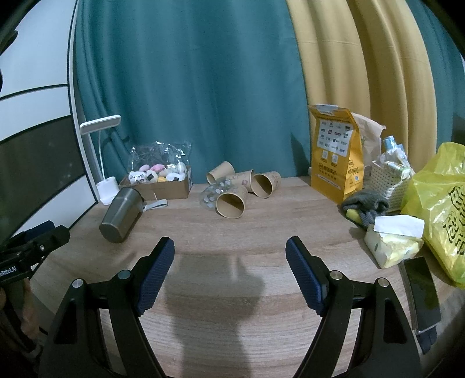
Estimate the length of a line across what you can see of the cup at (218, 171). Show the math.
True size ≈ 10.2 cm
Opposite edges: (206, 177), (232, 166)
Size in the image = √((232 − 206)² + (177 − 166)²) = 28 px
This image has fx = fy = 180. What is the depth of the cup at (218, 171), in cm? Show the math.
Depth = focal length × true size / size in the image = 180 × 10.2 / 28 = 65.6 cm
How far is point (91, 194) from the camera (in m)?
0.57
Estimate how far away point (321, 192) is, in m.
0.50
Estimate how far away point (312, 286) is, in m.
0.07
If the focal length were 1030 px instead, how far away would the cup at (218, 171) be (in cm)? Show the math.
Depth = focal length × true size / size in the image = 1030 × 10.2 / 28 = 375.2 cm
